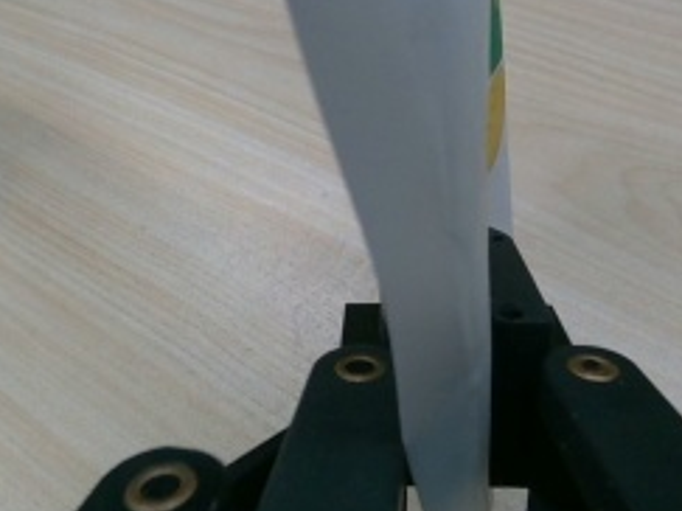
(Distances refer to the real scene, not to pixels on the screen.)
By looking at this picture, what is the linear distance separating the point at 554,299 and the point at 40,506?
128 mm

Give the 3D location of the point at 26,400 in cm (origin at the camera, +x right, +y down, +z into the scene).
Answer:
(-7.5, 3.5, 15.4)

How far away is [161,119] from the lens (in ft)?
0.693

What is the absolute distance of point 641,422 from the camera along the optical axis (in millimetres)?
62

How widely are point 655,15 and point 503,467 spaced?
0.719 feet

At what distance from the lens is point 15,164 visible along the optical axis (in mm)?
204

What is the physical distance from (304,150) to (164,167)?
0.045 metres

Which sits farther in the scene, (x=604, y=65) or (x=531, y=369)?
(x=604, y=65)

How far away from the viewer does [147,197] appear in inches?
7.47

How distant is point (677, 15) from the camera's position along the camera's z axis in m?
0.228

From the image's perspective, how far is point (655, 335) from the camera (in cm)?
14.6

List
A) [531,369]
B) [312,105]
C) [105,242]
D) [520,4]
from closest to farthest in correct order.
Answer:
[531,369]
[105,242]
[312,105]
[520,4]

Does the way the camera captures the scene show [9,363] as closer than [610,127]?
Yes

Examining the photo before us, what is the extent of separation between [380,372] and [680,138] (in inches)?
6.31

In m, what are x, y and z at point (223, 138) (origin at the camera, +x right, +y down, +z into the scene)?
(-0.038, -0.038, 0.203)

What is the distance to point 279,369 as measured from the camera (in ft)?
0.500

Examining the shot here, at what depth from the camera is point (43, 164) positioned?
20.2 cm

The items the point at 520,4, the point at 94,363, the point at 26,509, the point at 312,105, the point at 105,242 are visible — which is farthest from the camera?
the point at 520,4

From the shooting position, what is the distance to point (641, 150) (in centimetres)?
18.5

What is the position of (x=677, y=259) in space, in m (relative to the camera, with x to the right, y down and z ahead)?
(0.092, 0.001, 0.159)

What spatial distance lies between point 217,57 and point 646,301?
0.171 meters

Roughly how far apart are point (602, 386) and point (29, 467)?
0.422 ft

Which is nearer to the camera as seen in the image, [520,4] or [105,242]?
[105,242]
